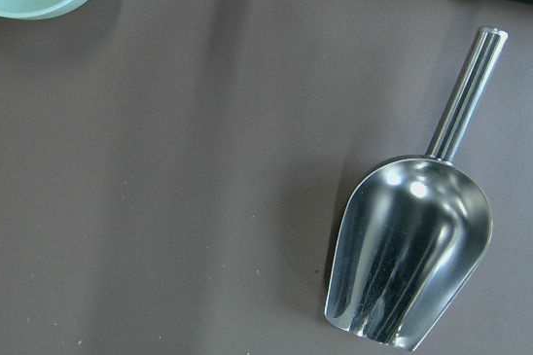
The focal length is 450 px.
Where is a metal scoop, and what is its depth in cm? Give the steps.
Location: (414, 232)
Endpoints: (392, 159), (491, 228)
Span in the image = √((491 − 392)² + (228 − 159)²) = 121 px
Real span ≈ 7.9 cm
Depth = focal length × real span / span in the image = 450 × 7.9 / 121 = 29.4 cm
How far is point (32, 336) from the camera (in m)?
0.359
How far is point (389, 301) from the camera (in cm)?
32.2
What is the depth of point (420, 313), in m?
0.318
